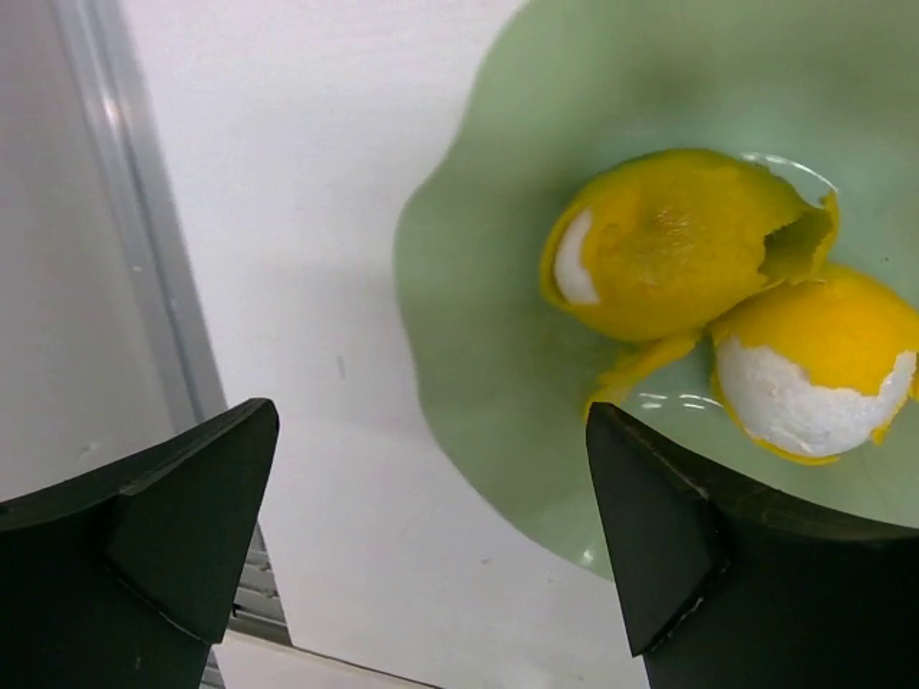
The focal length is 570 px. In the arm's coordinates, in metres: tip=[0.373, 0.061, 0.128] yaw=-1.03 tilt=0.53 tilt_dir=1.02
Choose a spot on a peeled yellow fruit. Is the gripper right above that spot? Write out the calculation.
Peeled yellow fruit: pixel (814, 373)
Going straight down, the gripper lands at: (485, 322)
Error right in the picture ≈ 0.105 m
Error up in the picture ≈ 0.001 m
Picture right, in the arm's axes = (cos(yaw), sin(yaw)) = (cos(-1.03), sin(-1.03)) = (0.515, -0.857)
Picture up, in the arm's axes = (-sin(yaw), cos(yaw)) = (0.857, 0.515)
Move = error right × picture right + error up × picture up = 0.105 × (0.515, -0.857) + 0.001 × (0.857, 0.515) = (0.055, -0.089) m
Target = tip + move = (0.373, 0.061) + (0.055, -0.089) = (0.428, -0.028) m
Distance to move = √(0.055² + (-0.089)²) = 0.105 m
Lined up (within 0.02 m)? 0.105 ≥ 0.02, so no
